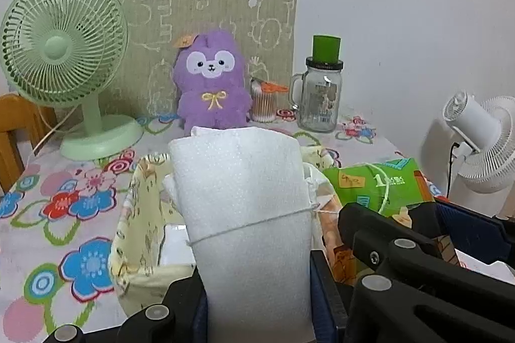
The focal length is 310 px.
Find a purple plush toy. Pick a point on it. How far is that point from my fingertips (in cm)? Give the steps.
Where the fingertips would meet: pixel (259, 256), depth ~ 13.1 cm
Purple plush toy: pixel (208, 70), depth ~ 53.5 cm
Ahead = object depth - fingertip depth = 53.5 - 13.1 = 40.4 cm
Right of the fingertips ~ -9.4 cm
Down from the fingertips ~ -22.6 cm
Distance = sqrt(ahead**2 + right**2 + down**2) = sqrt(40.4**2 + (-9.4)**2 + (-22.6)**2) = 47.2 cm
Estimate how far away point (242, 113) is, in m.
0.56
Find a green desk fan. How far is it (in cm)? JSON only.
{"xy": [63, 32], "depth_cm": 33.2}
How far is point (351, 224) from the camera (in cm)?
11.9
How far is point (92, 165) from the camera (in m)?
0.47
